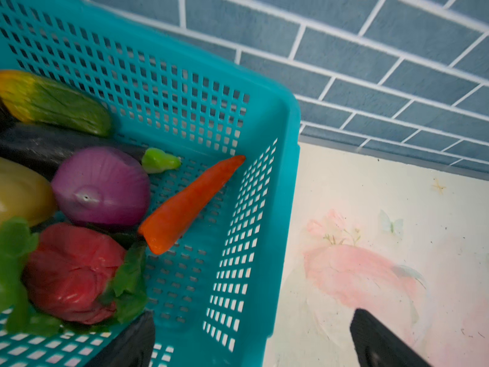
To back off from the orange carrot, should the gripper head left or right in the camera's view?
Right
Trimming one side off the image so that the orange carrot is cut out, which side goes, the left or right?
Left
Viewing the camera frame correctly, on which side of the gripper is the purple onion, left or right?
Left
